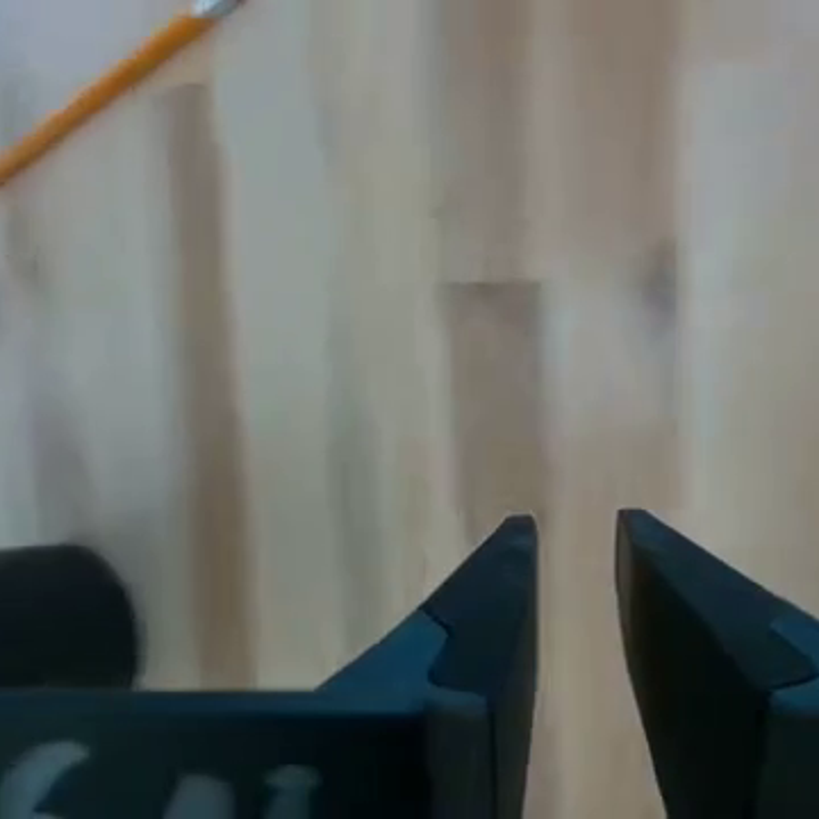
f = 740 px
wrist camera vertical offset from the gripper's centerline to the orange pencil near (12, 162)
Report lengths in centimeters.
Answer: 5.1cm up
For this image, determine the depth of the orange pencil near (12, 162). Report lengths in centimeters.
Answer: 32.7cm
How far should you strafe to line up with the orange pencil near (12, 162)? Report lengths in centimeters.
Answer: 23.1cm to the left
